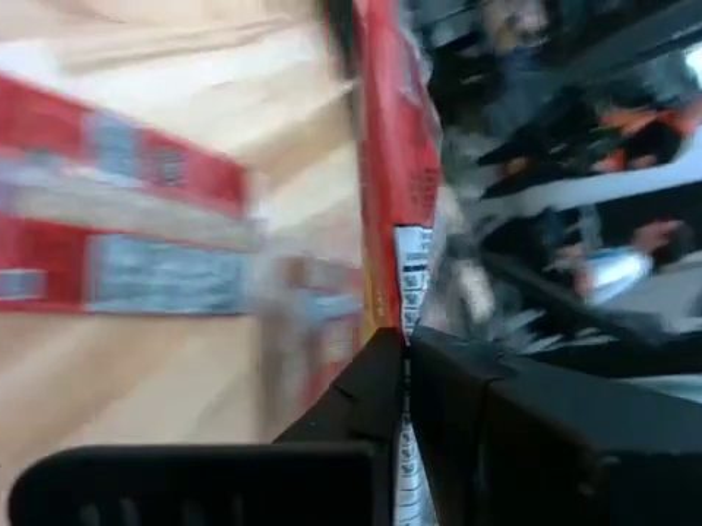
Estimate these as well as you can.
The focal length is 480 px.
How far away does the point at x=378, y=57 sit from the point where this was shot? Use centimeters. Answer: 11.3 cm
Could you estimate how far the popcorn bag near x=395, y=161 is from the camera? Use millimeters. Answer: 107 mm
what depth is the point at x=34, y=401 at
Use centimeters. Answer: 22.5 cm
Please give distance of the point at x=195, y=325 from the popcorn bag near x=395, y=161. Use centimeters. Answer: 24.9 cm
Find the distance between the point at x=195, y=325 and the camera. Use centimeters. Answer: 31.8 cm
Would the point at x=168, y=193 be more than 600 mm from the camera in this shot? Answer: no
